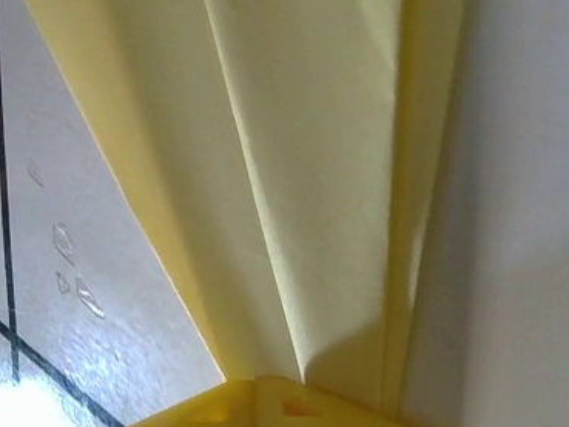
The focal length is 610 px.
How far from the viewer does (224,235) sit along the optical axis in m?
0.09

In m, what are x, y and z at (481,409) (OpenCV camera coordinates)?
(0.023, 0.023, 0.073)

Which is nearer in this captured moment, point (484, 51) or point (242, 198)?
point (484, 51)

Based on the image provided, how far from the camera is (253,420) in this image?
0.253ft

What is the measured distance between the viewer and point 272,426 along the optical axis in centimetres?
7.5

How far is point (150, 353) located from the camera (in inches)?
4.59

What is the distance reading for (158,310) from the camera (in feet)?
0.37

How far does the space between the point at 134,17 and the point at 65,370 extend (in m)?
0.09

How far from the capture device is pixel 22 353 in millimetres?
156

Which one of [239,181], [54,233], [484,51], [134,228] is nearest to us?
[484,51]

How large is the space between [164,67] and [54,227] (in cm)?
5.7

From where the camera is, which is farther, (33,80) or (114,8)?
(33,80)

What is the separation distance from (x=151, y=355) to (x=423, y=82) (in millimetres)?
76

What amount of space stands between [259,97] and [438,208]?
0.03 metres

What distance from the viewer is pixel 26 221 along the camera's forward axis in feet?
0.46

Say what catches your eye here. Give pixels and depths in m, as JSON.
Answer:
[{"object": "paper", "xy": [273, 93], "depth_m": 0.079}]

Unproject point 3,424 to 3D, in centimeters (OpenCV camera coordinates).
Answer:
(-8.3, 6.2, 17.5)

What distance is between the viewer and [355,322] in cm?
8.0
